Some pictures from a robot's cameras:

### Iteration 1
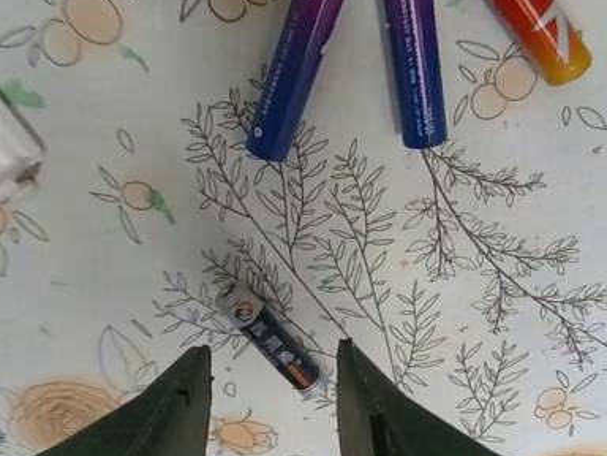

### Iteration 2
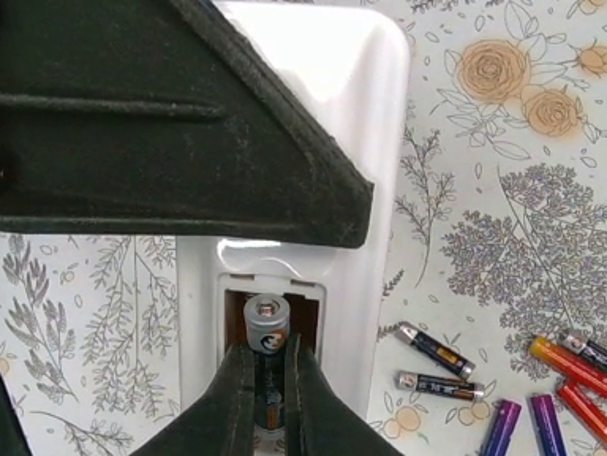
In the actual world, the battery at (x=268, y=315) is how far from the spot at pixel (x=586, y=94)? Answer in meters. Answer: 0.28
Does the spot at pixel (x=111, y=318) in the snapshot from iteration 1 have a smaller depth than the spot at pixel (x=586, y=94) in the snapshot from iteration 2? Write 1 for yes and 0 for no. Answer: 1
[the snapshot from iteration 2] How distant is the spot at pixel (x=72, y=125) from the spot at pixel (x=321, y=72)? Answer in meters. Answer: 0.05
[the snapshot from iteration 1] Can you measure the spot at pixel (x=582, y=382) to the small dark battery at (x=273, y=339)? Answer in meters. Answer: 0.10
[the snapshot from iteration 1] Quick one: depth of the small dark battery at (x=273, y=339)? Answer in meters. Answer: 0.17
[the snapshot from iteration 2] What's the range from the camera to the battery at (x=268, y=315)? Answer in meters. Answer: 0.14
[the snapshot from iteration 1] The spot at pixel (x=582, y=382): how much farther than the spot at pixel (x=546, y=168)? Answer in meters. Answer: 0.04
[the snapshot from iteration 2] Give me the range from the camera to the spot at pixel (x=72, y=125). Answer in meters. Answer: 0.12
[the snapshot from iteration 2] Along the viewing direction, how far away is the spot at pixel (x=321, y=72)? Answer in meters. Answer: 0.12
